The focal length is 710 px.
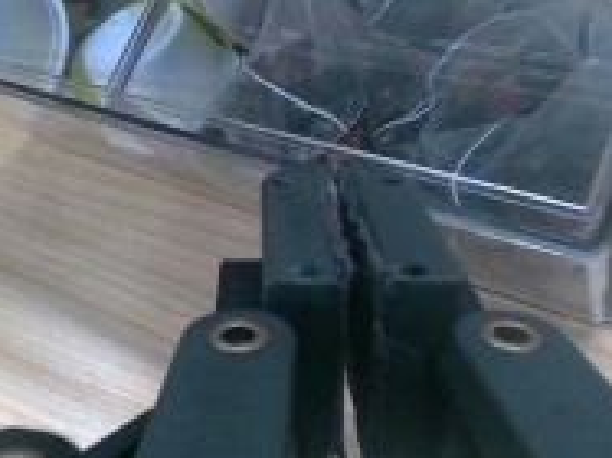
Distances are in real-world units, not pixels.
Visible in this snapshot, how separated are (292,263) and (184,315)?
162mm

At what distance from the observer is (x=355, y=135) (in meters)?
0.181

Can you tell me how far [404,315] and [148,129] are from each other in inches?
4.81

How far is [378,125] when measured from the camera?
0.190 m

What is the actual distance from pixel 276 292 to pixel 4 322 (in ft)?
0.658

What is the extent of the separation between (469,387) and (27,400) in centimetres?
19.1

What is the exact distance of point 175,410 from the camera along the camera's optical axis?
6.1 cm

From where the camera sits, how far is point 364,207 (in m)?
0.096

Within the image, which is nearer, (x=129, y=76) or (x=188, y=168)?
(x=129, y=76)

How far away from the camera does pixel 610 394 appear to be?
6.5cm

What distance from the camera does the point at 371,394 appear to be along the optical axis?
82 millimetres

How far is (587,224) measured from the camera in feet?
0.432

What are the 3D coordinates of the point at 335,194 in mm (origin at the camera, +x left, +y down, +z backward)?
(-4, -5, -107)

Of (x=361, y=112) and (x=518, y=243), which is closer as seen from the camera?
(x=518, y=243)

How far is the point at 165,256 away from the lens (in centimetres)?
25.8

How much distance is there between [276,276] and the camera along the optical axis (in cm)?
7.9

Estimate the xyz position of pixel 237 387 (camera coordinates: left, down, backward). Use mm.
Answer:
(6, 14, -65)

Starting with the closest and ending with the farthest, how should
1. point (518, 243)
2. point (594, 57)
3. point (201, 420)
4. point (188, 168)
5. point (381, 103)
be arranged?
point (201, 420) → point (518, 243) → point (594, 57) → point (381, 103) → point (188, 168)

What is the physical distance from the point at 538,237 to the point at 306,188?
0.171 ft

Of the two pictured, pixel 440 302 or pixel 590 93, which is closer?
pixel 440 302

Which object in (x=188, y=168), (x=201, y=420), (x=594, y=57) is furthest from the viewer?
(x=188, y=168)

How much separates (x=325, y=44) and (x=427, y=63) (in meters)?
0.028

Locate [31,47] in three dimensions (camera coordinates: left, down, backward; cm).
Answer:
(10.4, -6.8, -25.9)
